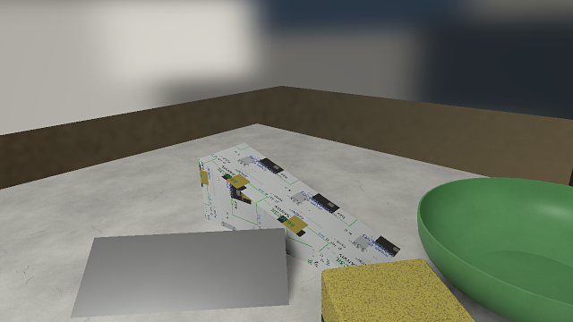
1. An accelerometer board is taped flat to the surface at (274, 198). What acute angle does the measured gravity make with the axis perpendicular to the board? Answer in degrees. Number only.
20
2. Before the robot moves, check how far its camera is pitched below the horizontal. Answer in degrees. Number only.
20
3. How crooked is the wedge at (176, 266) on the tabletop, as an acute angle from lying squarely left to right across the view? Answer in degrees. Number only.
3
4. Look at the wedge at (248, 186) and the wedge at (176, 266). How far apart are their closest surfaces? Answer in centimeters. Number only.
0.8
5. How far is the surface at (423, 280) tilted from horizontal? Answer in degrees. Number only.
0
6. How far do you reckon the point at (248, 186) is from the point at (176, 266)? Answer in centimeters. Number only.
9.5
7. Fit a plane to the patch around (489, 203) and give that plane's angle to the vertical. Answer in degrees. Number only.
32
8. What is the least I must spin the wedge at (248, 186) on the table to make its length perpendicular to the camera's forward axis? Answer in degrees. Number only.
39
